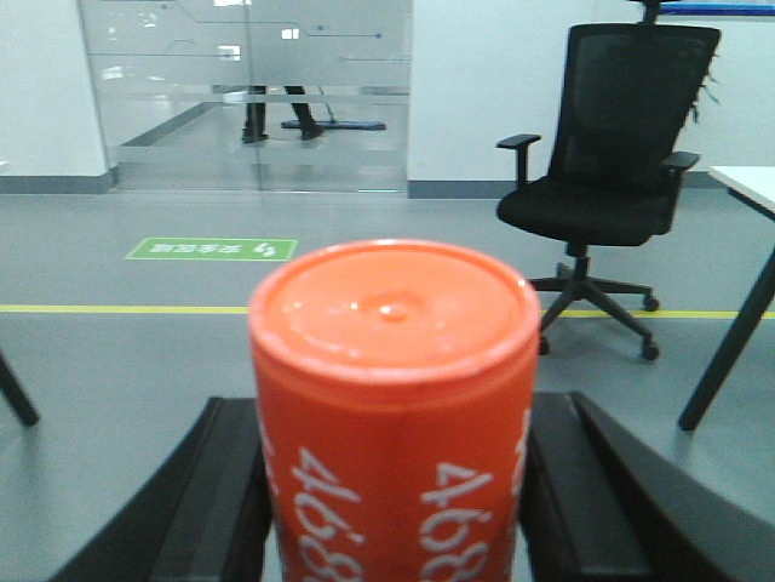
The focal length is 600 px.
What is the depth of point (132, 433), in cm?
161.7
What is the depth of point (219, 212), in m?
3.300
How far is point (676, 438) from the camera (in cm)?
163.6
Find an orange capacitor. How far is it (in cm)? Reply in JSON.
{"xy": [394, 412], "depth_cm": 7.5}
